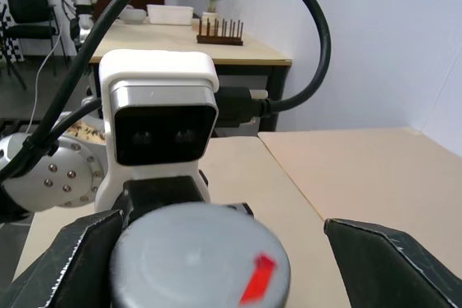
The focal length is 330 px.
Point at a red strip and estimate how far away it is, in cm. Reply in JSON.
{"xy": [264, 265], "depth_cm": 8.5}
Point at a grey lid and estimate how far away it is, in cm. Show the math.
Pixel: (183, 261)
Edges: (111, 277), (289, 277)
Apparent size = 289 - 111 = 178 px
Actual size ≈ 4.6 cm
Depth = focal length · actual size / apparent size = 330 · 4.6 / 178 = 8.5 cm
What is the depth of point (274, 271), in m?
0.084
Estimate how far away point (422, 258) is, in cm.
6.6
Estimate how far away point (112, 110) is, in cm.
12.2
